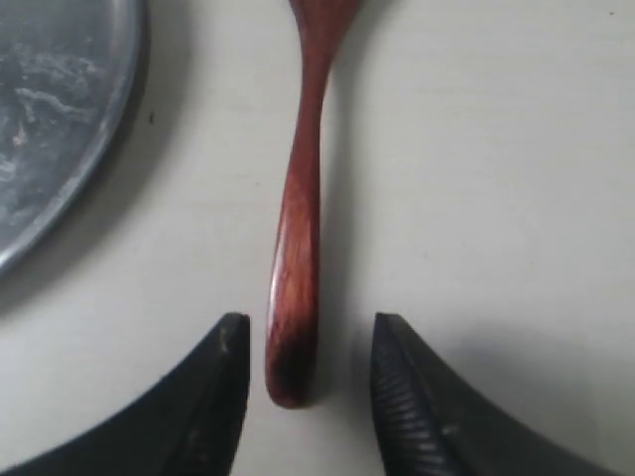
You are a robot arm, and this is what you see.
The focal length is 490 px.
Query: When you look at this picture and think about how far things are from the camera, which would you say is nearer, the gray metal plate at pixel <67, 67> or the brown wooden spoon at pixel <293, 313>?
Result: Out of the gray metal plate at pixel <67, 67> and the brown wooden spoon at pixel <293, 313>, closest to the camera is the brown wooden spoon.
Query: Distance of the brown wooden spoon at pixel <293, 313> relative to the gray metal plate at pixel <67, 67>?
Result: The straight-line distance between the gray metal plate at pixel <67, 67> and the brown wooden spoon at pixel <293, 313> is 113 mm.
